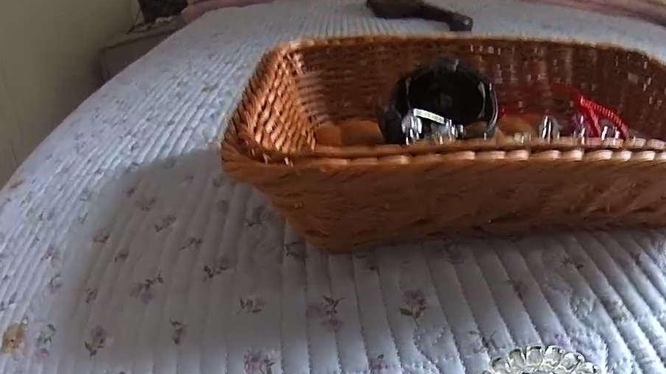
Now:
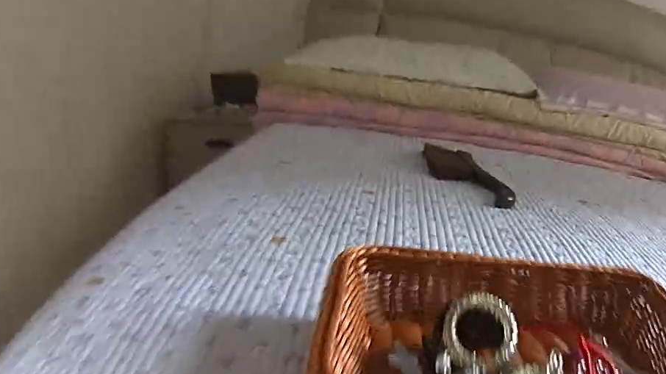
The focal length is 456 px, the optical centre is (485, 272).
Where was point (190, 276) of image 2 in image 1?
[112, 142]
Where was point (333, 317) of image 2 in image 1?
[257, 95]
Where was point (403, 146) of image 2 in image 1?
[346, 1]
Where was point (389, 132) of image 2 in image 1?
out of view
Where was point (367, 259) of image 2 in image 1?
[302, 53]
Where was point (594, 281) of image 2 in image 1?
[578, 57]
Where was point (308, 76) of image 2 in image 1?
out of view
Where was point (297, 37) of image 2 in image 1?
out of view
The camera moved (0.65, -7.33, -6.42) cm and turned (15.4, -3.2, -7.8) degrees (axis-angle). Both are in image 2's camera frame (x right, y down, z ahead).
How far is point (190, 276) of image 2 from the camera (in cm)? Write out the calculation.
Match in image 1: (112, 142)
Lens distortion: too large to triangulate
Estimated depth ≈ 37.7 cm
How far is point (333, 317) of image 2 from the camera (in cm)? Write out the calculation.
Match in image 1: (257, 95)
Lens distortion: too large to triangulate
Estimated depth ≈ 27.2 cm
